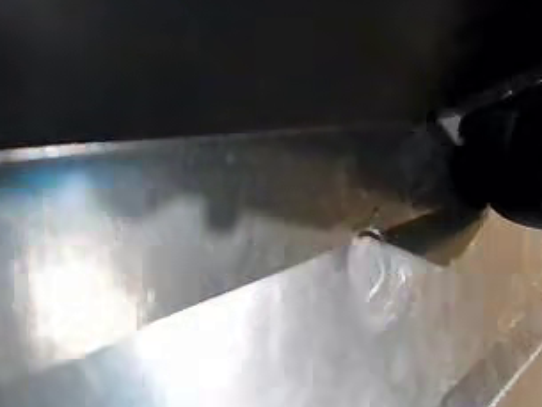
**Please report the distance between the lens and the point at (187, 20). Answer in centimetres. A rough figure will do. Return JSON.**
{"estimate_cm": 6}

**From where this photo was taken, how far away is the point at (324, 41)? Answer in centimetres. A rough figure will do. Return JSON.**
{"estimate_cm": 9}

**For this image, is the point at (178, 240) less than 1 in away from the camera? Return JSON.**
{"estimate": false}

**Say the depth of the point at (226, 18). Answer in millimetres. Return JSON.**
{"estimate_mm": 70}

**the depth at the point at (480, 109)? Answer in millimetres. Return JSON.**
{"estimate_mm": 114}

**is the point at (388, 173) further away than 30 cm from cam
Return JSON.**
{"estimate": false}

